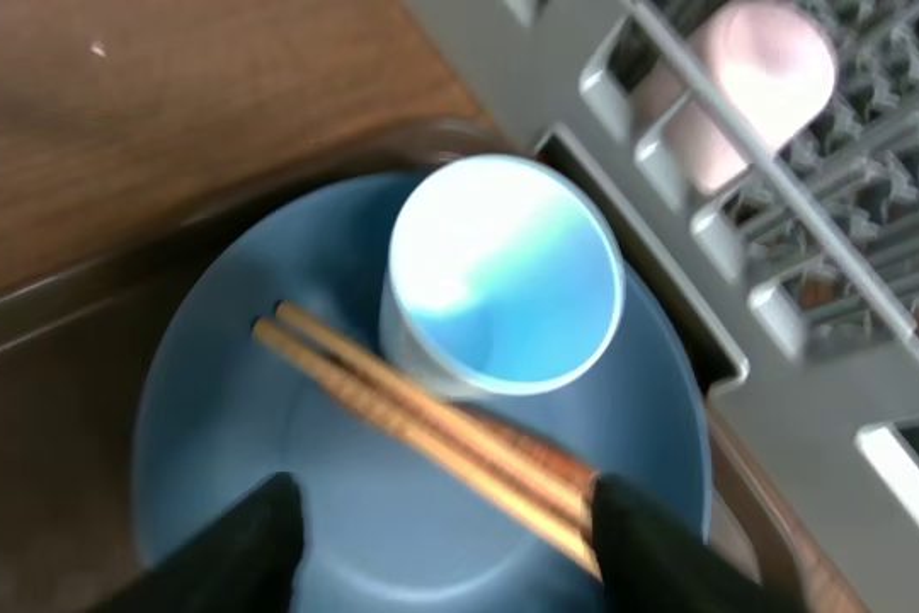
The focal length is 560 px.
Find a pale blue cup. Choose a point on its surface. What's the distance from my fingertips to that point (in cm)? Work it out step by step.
Where the fingertips would meet: at (437, 502), depth ~ 9.5 cm
Pale blue cup: at (504, 269), depth ~ 22.4 cm
Forward = object depth - fingertip depth = 22.4 - 9.5 = 12.9 cm
Right of the fingertips ~ 2.6 cm
Down from the fingertips ~ -4.9 cm
Straight-line distance = sqrt(forward**2 + right**2 + down**2) = sqrt(12.9**2 + 2.6**2 + (-4.9)**2) = 14.0 cm
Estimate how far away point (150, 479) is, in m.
0.16
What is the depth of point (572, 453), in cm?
24.3
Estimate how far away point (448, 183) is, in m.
0.18
